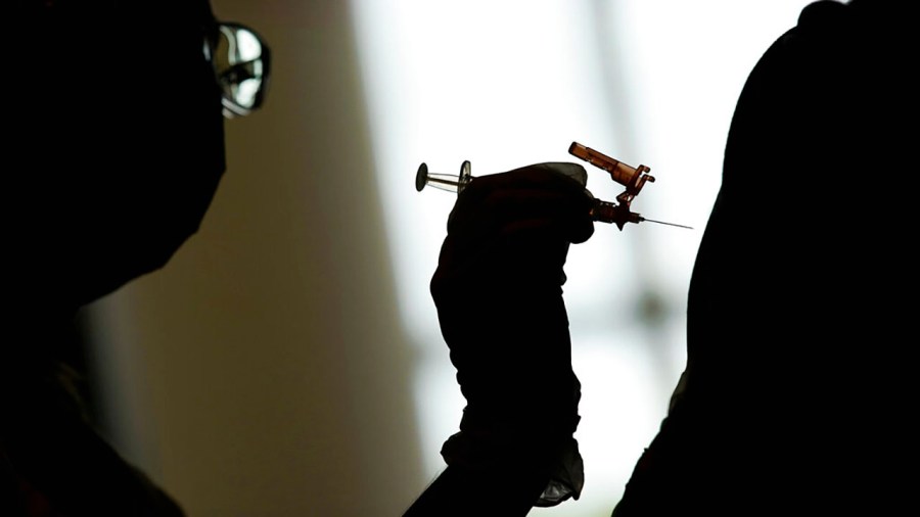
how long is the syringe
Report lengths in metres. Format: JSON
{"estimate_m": 0.15}

